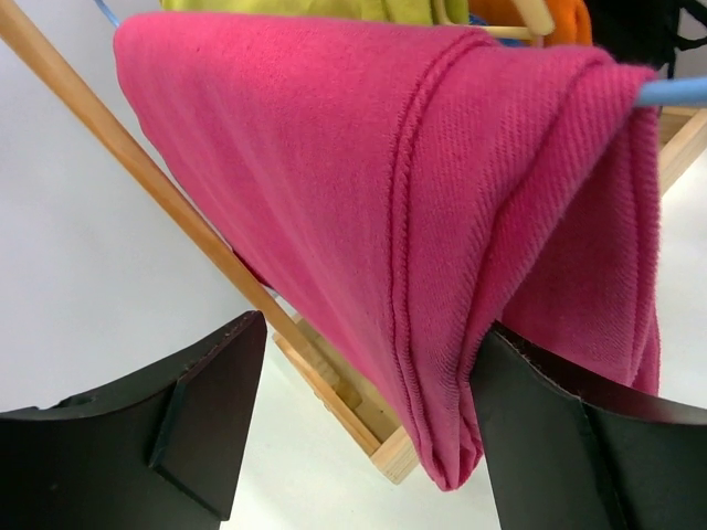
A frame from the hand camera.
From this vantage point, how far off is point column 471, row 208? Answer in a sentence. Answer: In this image, the depth of point column 471, row 208 is roughly 0.094 m.
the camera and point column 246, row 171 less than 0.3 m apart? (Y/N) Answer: Y
